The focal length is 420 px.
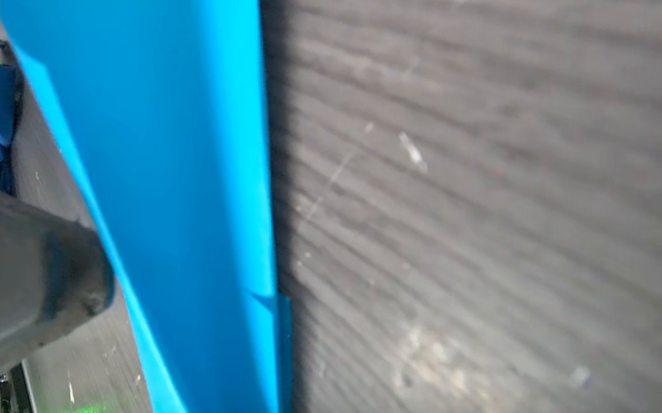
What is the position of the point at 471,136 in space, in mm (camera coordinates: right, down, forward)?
(16, -8, 55)

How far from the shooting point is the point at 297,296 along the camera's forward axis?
0.08 metres

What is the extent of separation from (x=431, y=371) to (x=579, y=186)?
2.8 cm

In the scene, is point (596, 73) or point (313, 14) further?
point (313, 14)

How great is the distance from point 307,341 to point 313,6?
0.05 m

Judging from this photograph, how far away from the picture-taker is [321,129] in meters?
0.07

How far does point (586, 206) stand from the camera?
0.05 metres

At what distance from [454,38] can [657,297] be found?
3.2 centimetres

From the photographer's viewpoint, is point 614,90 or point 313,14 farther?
point 313,14

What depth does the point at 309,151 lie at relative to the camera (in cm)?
7.2

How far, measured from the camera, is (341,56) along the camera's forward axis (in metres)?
0.07

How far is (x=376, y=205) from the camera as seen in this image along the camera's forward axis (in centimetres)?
6.4

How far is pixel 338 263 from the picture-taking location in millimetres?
70

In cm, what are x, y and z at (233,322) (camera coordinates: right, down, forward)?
(-2.0, 2.2, 8.1)

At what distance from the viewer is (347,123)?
6.6cm

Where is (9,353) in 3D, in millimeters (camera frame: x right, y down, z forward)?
(-62, 27, 68)

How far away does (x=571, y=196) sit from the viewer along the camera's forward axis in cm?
4.9
